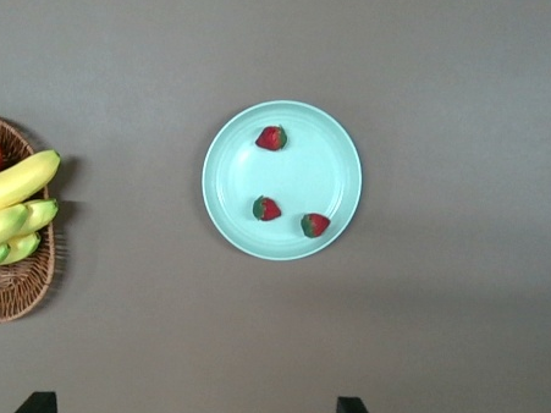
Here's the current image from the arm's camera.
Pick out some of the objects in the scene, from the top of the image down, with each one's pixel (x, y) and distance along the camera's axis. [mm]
red strawberry: [274, 138], 579 mm
turquoise plate: [319, 169], 607 mm
red strawberry: [264, 208], 594 mm
yellow banana: [42, 211], 578 mm
red strawberry: [313, 225], 590 mm
yellow banana: [21, 247], 595 mm

